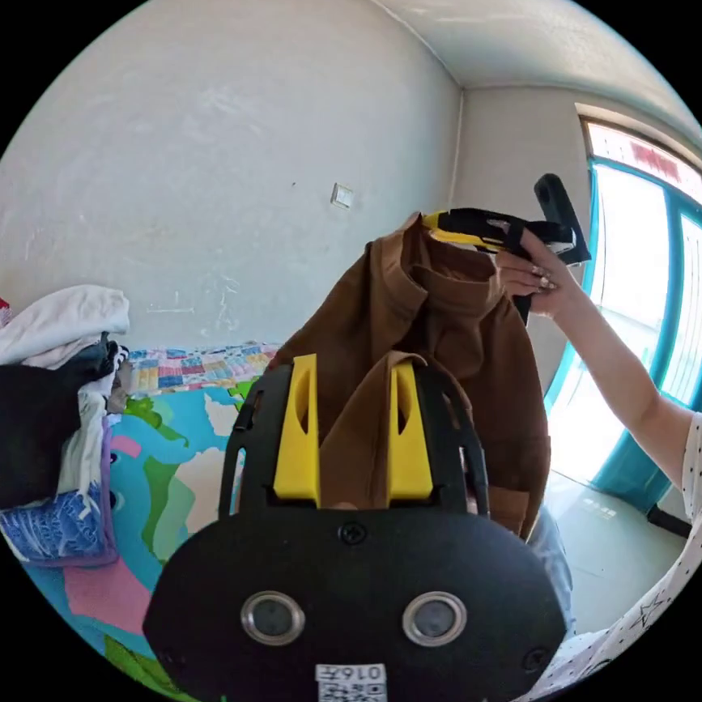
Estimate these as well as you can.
Looking through the camera, the spot at <186, 364> is about 0.64 m away.
Between the spot at <241, 308> and the play mat at <170, 458>, the more distant from the lens is the spot at <241, 308>.
Measured from the camera, the spot at <424, 185> is 1.20 m away.
The spot at <155, 308> lies at roughly 0.61 m from the camera.
From the camera's viewpoint, the closer of the spot at <159, 394> and the spot at <330, 276> is the spot at <159, 394>.
